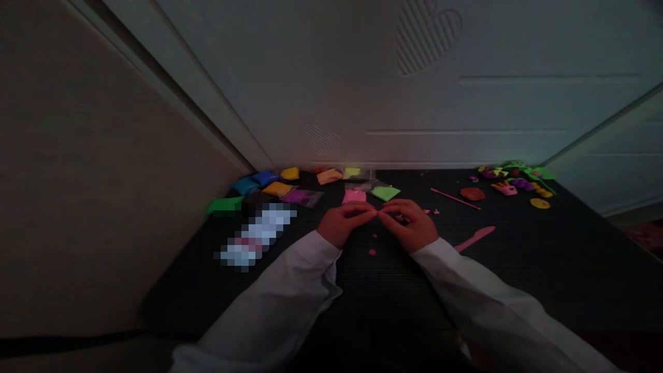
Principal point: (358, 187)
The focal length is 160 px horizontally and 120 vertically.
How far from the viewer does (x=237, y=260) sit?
290 millimetres

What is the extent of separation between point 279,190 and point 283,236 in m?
0.135

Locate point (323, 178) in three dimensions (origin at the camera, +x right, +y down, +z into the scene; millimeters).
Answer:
(-86, -30, 402)

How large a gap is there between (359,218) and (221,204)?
318 mm

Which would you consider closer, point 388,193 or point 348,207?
point 348,207

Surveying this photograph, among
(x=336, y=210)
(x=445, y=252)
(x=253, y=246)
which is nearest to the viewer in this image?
(x=445, y=252)

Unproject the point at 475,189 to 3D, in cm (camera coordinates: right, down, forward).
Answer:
(26.5, 0.6, 37.4)

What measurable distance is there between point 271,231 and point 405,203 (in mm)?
253

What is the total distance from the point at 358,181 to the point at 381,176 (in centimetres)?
6.0

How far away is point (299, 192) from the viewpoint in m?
0.367

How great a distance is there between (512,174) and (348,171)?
1.310 feet

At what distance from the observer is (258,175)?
404 mm

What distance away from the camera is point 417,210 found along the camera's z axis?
0.246m

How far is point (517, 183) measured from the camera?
0.380m

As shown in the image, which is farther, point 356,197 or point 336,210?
point 356,197

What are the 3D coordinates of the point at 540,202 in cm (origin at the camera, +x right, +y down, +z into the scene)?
(38.1, 4.1, 34.3)

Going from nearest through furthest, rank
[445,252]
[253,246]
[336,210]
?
[445,252] → [336,210] → [253,246]

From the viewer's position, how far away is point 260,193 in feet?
1.194

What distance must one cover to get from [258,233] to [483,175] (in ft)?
1.739

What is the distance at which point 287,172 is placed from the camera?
410 millimetres

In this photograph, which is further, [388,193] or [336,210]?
[388,193]

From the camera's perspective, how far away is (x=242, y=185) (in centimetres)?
38.0

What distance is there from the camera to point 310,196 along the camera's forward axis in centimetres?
35.5
